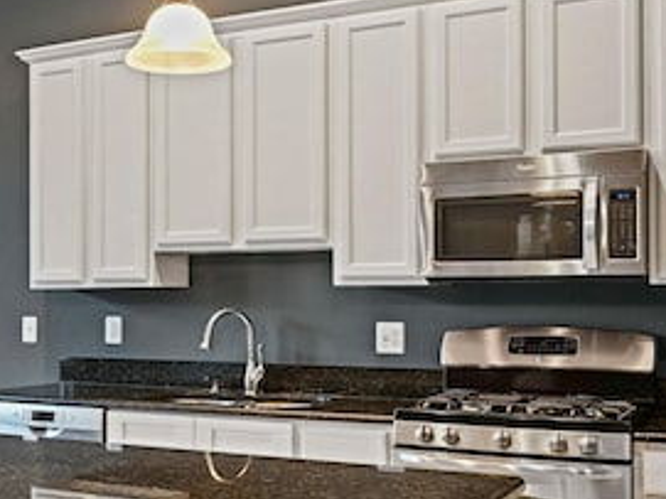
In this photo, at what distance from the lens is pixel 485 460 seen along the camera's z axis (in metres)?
3.39

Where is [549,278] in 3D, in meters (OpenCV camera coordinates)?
(0.76, 0.11, 3.89)

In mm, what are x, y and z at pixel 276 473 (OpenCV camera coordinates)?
(-127, 497, 2314)

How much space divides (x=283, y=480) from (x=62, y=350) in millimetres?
2860

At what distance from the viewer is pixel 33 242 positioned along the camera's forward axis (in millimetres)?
4526

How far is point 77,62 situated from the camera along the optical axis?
14.4 ft

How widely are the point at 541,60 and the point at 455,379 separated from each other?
119cm

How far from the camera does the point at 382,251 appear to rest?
12.7 feet

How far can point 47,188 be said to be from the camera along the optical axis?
14.6ft

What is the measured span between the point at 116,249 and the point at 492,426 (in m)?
1.79

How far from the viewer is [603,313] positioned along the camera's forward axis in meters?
3.85

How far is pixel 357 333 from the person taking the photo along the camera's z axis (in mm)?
4234

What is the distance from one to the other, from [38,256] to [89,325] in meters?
0.44

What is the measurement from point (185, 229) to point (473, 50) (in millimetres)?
1311

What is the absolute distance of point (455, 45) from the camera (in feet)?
12.4

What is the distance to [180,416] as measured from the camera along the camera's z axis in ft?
12.5

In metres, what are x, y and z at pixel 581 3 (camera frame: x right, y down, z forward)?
(0.80, -0.80, 3.62)

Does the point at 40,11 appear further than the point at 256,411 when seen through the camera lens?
Yes

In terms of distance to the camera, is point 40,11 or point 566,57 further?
point 40,11

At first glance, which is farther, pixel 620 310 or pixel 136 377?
pixel 136 377

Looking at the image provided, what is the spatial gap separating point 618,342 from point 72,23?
2800 mm
